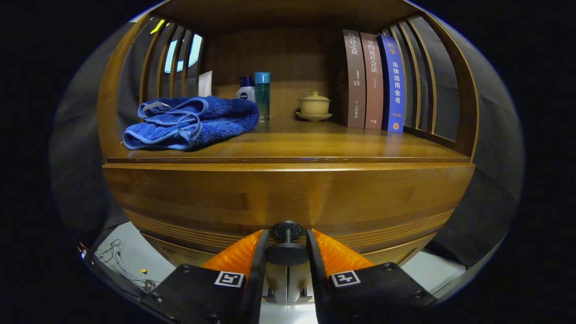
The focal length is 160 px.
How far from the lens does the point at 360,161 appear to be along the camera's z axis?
4.71 inches

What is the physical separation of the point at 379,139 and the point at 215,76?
47.7 centimetres

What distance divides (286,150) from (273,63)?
0.40 metres

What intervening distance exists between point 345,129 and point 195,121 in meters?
0.23

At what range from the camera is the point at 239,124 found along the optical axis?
23.0cm

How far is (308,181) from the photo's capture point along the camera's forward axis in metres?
0.11

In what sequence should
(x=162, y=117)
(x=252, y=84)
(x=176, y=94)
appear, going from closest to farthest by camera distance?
(x=162, y=117) < (x=176, y=94) < (x=252, y=84)

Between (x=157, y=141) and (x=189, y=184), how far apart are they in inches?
3.58

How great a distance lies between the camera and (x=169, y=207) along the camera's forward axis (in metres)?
0.12

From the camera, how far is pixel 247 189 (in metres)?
0.12

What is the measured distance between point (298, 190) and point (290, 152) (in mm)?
35

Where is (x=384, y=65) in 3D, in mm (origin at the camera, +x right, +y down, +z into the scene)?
(191, -222, 228)

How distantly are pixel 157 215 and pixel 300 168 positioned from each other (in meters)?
0.16

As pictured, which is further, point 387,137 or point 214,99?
point 387,137

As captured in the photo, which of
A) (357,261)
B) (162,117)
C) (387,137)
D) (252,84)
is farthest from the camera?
(252,84)

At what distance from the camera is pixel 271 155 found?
0.12 meters

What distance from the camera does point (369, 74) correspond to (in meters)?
0.25

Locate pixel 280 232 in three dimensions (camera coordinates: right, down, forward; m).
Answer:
(-0.006, 0.065, 0.121)

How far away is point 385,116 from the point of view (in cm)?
27.6

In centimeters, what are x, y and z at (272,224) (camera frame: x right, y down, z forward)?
(-1.3, 5.8, 12.5)

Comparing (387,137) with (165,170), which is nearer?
(165,170)

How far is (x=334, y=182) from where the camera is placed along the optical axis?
4.47 inches

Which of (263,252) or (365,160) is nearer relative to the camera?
(263,252)
